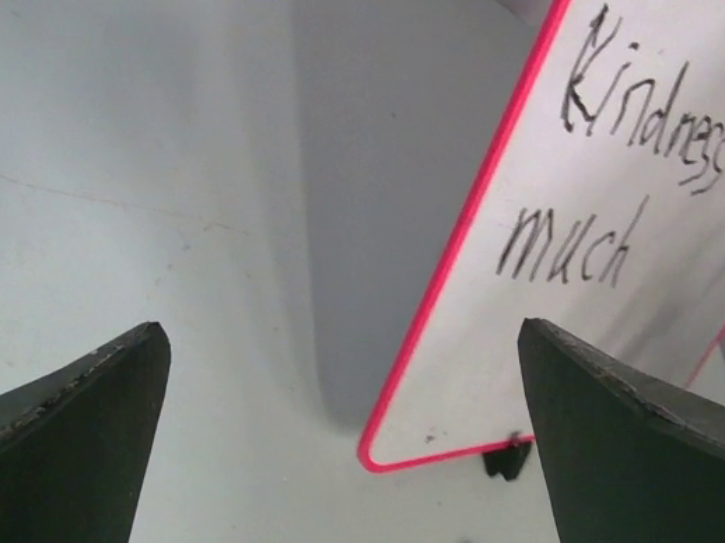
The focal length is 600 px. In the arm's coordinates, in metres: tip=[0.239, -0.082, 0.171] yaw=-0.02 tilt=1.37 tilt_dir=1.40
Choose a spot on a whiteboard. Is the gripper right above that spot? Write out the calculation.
Whiteboard: pixel (669, 137)
Where the gripper would land: (112, 434)
Gap right in the image ≈ 0.223 m
Gap up in the image ≈ 0.161 m
Image right, in the arm's axes = (cos(yaw), sin(yaw)) = (cos(-0.02), sin(-0.02)) = (1.000, -0.020)
Image up, in the arm's axes = (-sin(yaw), cos(yaw)) = (0.020, 1.000)
Move = gap right × image right + gap up × image up = 0.223 × (1.000, -0.020) + 0.161 × (0.020, 1.000) = (0.226, 0.157) m
New position = tip + move = (0.239, -0.082) + (0.226, 0.157) = (0.465, 0.075) m
Length of the move = √(0.226² + 0.157²) = 0.275 m
Lined up (within 0.02 m)? 0.275 ≥ 0.02, so no
